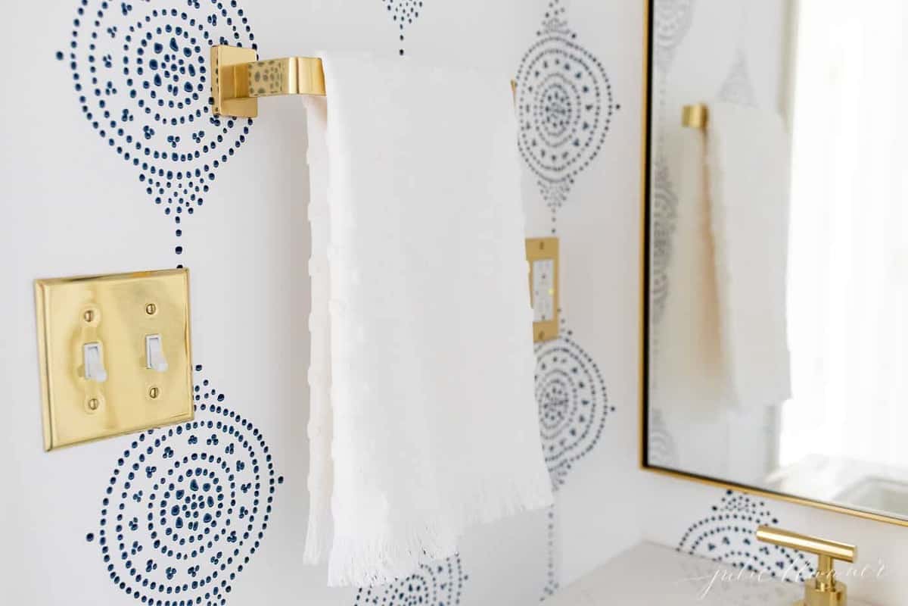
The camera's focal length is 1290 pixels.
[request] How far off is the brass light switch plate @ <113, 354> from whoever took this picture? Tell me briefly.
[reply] About 84.6 cm.
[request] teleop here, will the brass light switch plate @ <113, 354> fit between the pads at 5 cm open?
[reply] no
